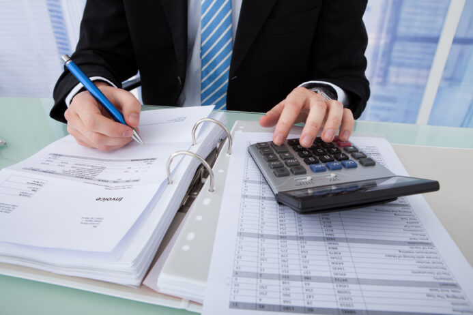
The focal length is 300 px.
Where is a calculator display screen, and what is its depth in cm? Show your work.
Location: (355, 192)
Edges: (279, 200), (437, 183)
Size in the image = √((437 - 279)² + (200 - 183)²) = 159 px
True size ≈ 12.0 cm
Distance from the camera = focal length × true size / size in the image = 300 × 12.0 / 159 = 22.6 cm
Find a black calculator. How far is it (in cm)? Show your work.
Location: (330, 175)
Edges: (256, 163), (437, 189)
Size in the image = √((437 - 256)² + (189 - 163)²) = 183 px
True size ≈ 16.1 cm
Distance from the camera = focal length × true size / size in the image = 300 × 16.1 / 183 = 26.4 cm
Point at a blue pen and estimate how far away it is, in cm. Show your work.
Location: (97, 94)
Edges: (62, 56), (144, 144)
Size in the image = √((144 - 62)² + (144 - 56)²) = 120 px
True size ≈ 13.4 cm
Distance from the camera = focal length × true size / size in the image = 300 × 13.4 / 120 = 33.5 cm
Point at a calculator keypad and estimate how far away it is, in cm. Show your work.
Location: (312, 156)
Edges: (263, 156), (372, 159)
Size in the image = √((372 - 263)² + (159 - 156)²) = 109 px
True size ≈ 10.7 cm
Distance from the camera = focal length × true size / size in the image = 300 × 10.7 / 109 = 29.4 cm
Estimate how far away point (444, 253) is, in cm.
21.6
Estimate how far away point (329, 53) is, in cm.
57.5
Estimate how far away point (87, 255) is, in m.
0.206
